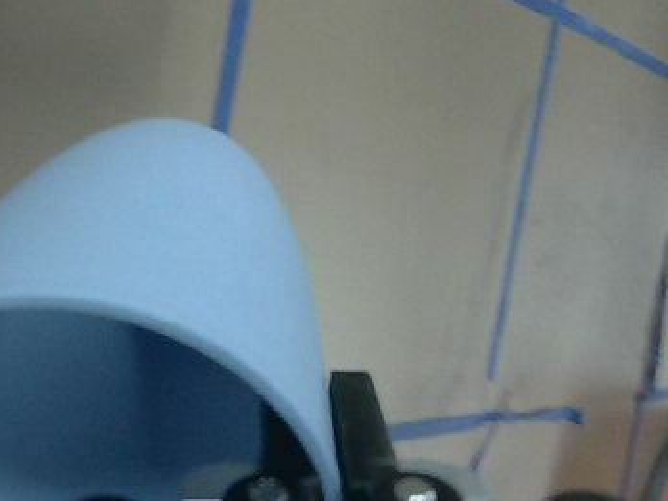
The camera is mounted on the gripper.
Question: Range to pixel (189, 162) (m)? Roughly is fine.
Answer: 0.18

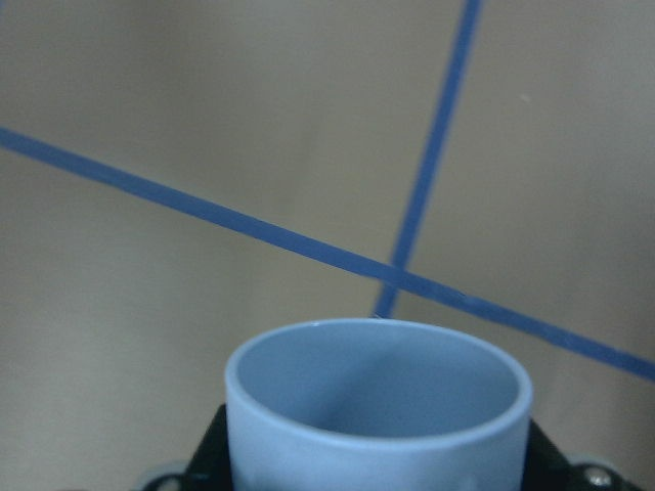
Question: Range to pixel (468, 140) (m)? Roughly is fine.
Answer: 0.27

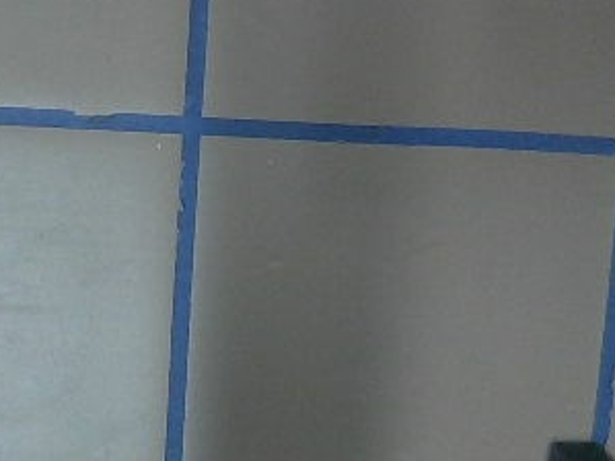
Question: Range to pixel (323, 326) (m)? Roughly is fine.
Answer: 0.53

